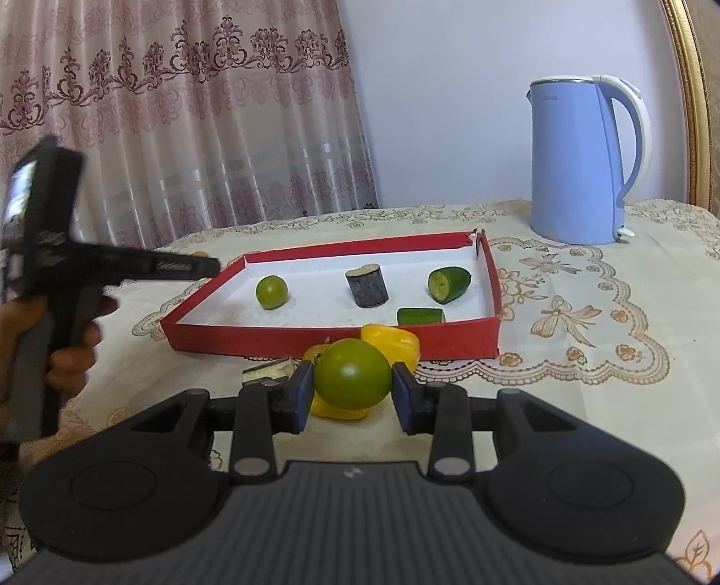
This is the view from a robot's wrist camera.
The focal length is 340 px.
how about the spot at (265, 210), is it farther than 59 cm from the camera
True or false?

True

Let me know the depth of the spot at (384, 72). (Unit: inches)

Around 46.6 in.

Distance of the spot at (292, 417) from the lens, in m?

About 0.090 m.

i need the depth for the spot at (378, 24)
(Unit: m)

Depth: 1.077 m.

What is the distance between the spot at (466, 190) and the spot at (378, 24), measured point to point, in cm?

Roughly 79.1 cm in a straight line.

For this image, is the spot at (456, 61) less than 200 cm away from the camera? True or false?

True

